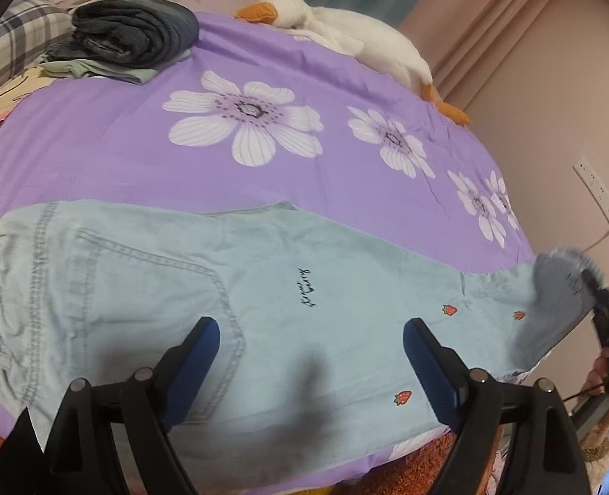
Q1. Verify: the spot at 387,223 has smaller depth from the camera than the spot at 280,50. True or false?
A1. True

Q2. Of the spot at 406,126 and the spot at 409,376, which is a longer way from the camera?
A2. The spot at 406,126

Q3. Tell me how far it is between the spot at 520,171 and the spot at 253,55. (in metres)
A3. 1.377 m

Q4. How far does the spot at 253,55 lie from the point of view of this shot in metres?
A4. 0.429 m

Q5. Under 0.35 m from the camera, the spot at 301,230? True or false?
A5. True

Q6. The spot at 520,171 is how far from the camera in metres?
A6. 0.993 m

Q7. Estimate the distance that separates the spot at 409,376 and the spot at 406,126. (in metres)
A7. 0.605 m

